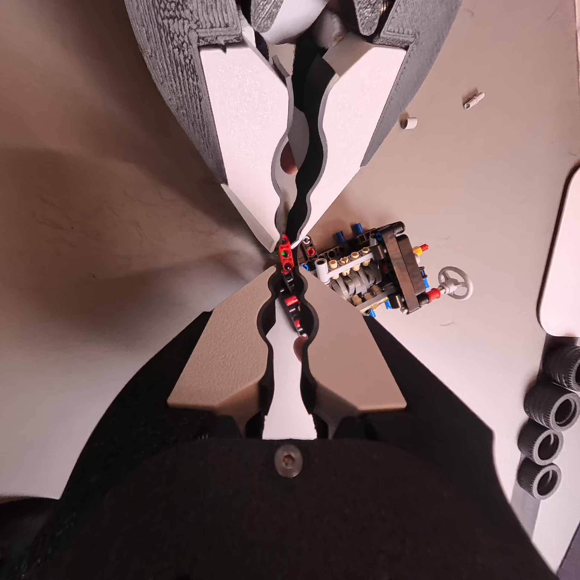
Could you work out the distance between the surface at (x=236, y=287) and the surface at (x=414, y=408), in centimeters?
Roughly 13.6 centimeters
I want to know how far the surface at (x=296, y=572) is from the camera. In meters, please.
Roughly 0.037 meters
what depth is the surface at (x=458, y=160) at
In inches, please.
Roughly 7.8 inches
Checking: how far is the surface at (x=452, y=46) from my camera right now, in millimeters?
Roughly 185 millimeters
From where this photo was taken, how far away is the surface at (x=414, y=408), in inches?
Roughly 2.5 inches
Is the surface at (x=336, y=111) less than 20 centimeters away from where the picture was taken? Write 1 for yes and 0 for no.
1
